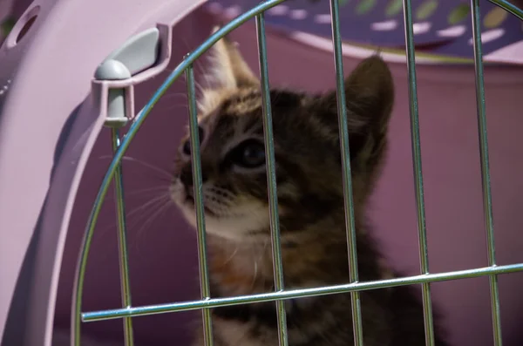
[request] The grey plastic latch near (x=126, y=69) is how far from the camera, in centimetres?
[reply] 40.8
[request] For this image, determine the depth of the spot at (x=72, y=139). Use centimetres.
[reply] 42.2
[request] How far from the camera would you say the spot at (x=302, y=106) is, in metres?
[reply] 0.602
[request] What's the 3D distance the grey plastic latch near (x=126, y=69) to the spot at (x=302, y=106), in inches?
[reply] 8.1
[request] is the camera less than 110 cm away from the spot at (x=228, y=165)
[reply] yes
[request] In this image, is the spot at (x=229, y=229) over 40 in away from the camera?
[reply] no
